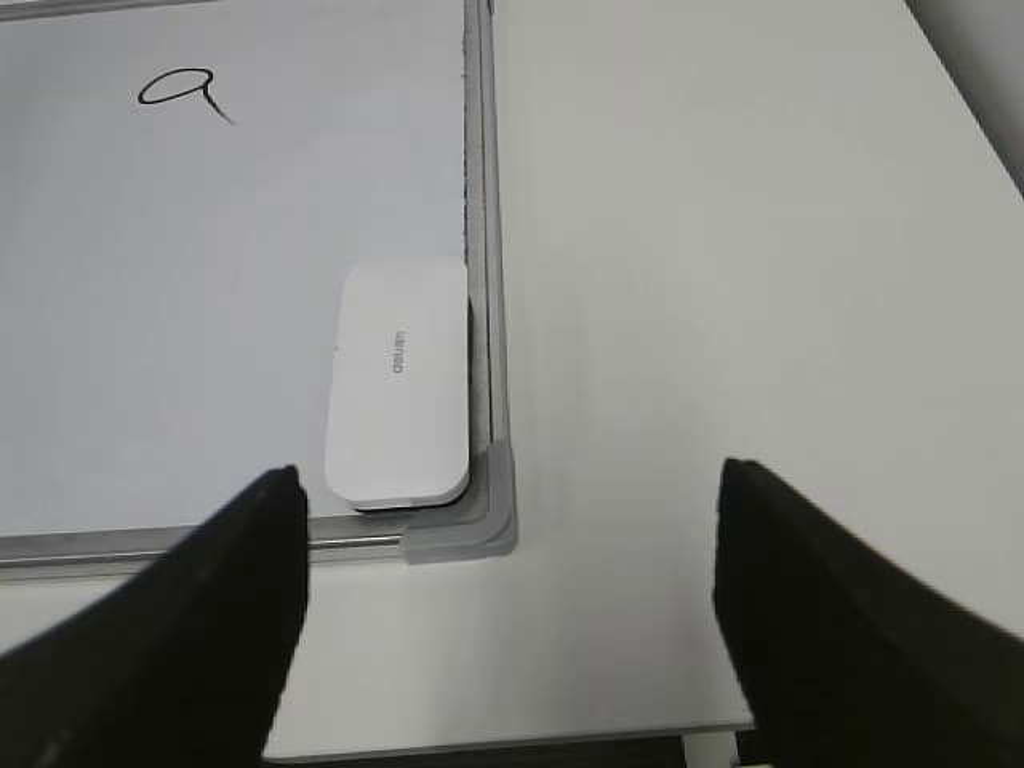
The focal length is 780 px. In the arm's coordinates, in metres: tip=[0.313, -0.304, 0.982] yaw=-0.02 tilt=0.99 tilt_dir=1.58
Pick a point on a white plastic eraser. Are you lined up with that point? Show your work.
White plastic eraser: pixel (400, 388)
Spot straight below the gripper: (528, 719)
Error right in the image ≈ -0.053 m
Error up in the image ≈ 0.131 m
Image right, in the arm's axes = (cos(yaw), sin(yaw)) = (cos(-0.02), sin(-0.02)) = (1.000, -0.020)
Image up, in the arm's axes = (-sin(yaw), cos(yaw)) = (0.020, 1.000)
Move = error right · image right + error up · image up = -0.053 · (1.000, -0.020) + 0.131 · (0.020, 1.000) = (-0.050, 0.132) m
Target = tip + move = (0.313, -0.304) + (-0.050, 0.132) = (0.263, -0.172) m
Distance to move = √((-0.050)² + 0.132²) = 0.141 m
Lined up (within 0.02 m)? 0.141 ≥ 0.02, so no
